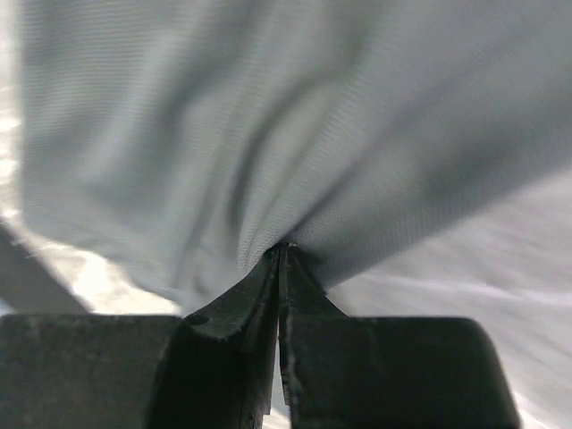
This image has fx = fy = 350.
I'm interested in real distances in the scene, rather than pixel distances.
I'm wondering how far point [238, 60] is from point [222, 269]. 4.0 in
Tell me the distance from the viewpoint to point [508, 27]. 3.4 in
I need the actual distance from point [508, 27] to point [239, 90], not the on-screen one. 3.3 in
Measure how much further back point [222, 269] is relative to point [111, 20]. 1.8 in
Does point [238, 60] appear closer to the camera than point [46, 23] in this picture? Yes
